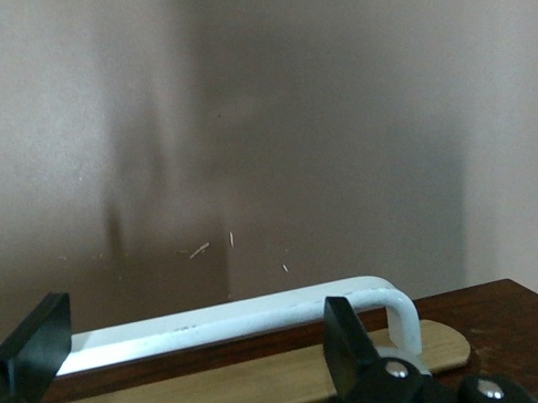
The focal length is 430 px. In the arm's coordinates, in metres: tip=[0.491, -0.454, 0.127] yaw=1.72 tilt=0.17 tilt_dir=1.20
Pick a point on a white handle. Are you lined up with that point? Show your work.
White handle: pixel (234, 323)
Where the gripper would land: (199, 307)
Error right in the image ≈ 0.013 m
Error up in the image ≈ -0.003 m
Image right, in the arm's axes = (cos(yaw), sin(yaw)) = (cos(1.72), sin(1.72)) = (-0.149, 0.989)
Image up, in the arm's axes = (-sin(yaw), cos(yaw)) = (-0.989, -0.149)
Move = error right · image right + error up · image up = 0.013 · (-0.149, 0.989) + (-0.003) · (-0.989, -0.149) = (0.001, 0.013) m
New position = tip + move = (0.491, -0.454) + (0.001, 0.013) = (0.492, -0.441) m
Length of the move = √(0.001² + 0.013²) = 0.013 m
Lined up (within 0.02 m)? 0.013 < 0.02, so yes
